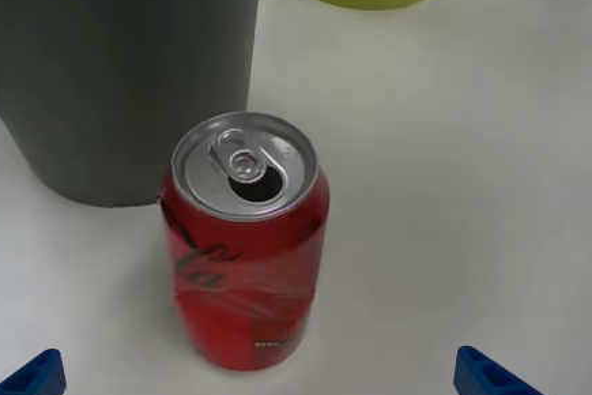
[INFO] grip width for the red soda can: 60 mm
